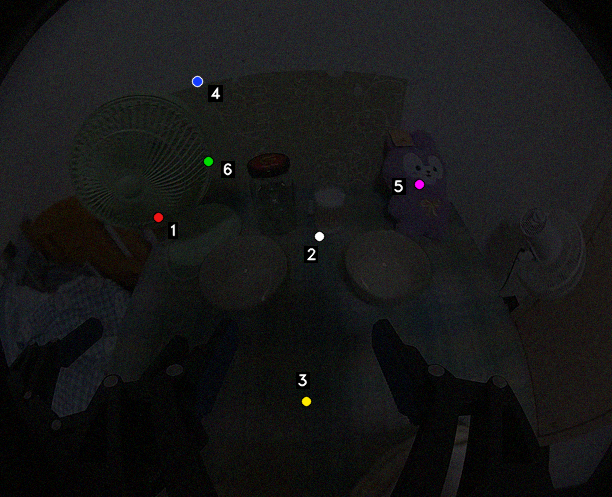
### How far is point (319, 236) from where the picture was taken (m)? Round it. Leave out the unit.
0.44

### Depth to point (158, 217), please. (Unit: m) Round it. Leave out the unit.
0.28

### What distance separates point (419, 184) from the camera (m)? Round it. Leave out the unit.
0.37

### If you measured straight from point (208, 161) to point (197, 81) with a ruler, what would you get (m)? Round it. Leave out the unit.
0.23

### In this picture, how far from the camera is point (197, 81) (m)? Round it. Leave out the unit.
0.31

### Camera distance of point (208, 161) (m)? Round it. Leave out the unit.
0.27

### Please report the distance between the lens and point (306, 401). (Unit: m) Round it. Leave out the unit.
0.26

